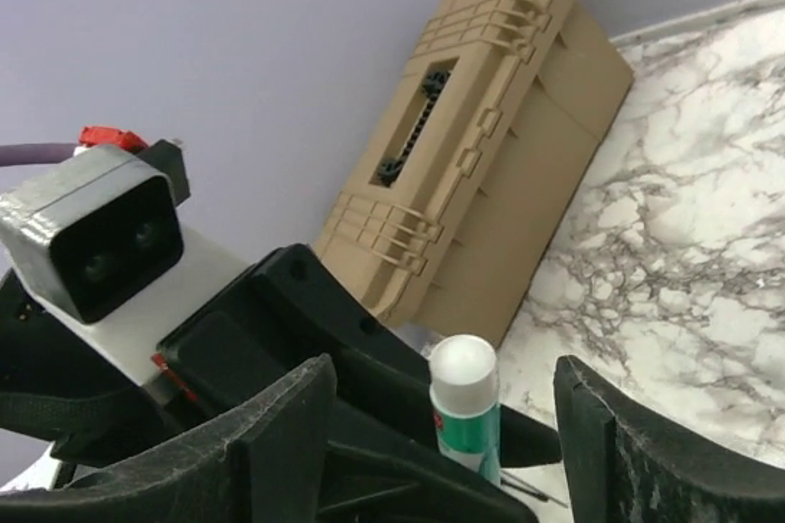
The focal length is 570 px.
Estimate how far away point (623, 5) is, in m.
0.749
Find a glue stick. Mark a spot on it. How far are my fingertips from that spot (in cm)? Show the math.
Where the fingertips would meet: at (442, 368), depth ≈ 14.9 cm
Glue stick: at (465, 361), depth ≈ 15.1 cm
Ahead = object depth − fingertip depth = 15.1 − 14.9 = 0.2 cm
Right of the fingertips ≈ 0.6 cm
Down from the fingertips ≈ -0.2 cm
Distance = √(ahead² + right² + down²) = √(0.2² + 0.6² + (-0.2)²) = 0.7 cm
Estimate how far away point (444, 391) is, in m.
0.149
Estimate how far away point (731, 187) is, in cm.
55.4
